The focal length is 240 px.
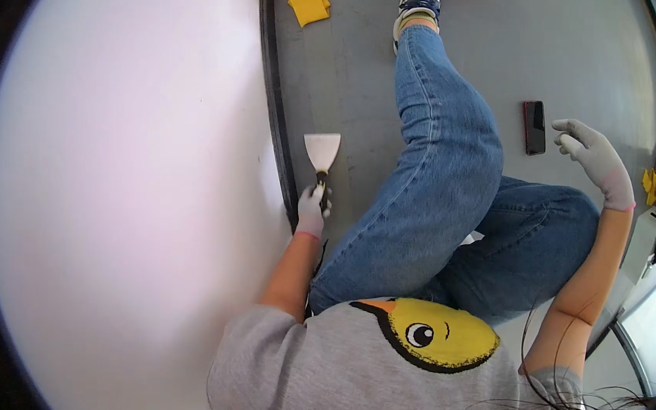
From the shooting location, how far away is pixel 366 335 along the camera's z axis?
0.219 m

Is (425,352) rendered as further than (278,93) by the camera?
No

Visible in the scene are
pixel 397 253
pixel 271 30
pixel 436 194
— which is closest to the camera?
pixel 436 194

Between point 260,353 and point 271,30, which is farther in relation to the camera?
point 271,30

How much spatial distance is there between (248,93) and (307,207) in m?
0.299

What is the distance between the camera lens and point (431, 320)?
0.242m

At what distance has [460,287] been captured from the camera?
345 millimetres

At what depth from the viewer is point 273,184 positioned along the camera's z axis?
573 mm

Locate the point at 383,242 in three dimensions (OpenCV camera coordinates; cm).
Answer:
(7.0, 4.8, 29.4)

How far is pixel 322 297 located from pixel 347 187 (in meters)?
0.335

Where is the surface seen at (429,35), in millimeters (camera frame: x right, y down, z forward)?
(171, -297, 311)

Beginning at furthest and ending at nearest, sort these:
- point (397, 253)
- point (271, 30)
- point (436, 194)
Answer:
point (271, 30)
point (397, 253)
point (436, 194)

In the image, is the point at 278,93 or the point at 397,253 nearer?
the point at 397,253

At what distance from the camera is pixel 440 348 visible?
0.638ft

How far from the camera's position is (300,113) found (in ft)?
1.967

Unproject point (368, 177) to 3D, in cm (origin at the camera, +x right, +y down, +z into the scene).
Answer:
(10.7, -7.4, 62.5)

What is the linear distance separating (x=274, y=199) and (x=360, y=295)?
32.9 cm

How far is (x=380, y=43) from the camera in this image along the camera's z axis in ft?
1.591

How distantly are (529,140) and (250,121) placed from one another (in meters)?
0.724

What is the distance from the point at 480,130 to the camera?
209 millimetres

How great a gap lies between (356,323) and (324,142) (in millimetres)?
468

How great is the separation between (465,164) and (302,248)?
0.366 m

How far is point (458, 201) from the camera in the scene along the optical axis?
0.229 meters
